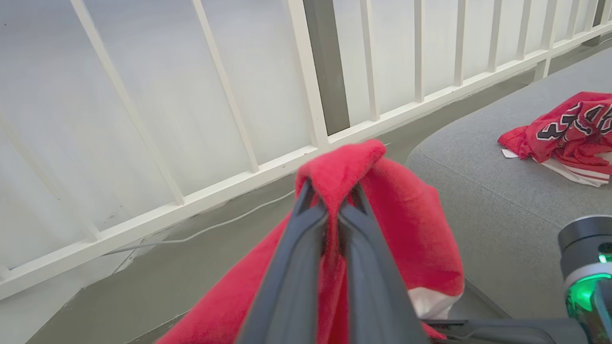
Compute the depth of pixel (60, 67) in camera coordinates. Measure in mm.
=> 697 mm
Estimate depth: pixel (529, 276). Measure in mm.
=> 438 mm
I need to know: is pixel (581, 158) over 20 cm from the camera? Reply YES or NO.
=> YES
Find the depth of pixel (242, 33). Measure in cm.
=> 84.6 cm
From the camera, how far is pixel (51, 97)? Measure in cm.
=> 71.5 cm
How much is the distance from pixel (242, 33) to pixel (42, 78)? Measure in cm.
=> 51.1 cm
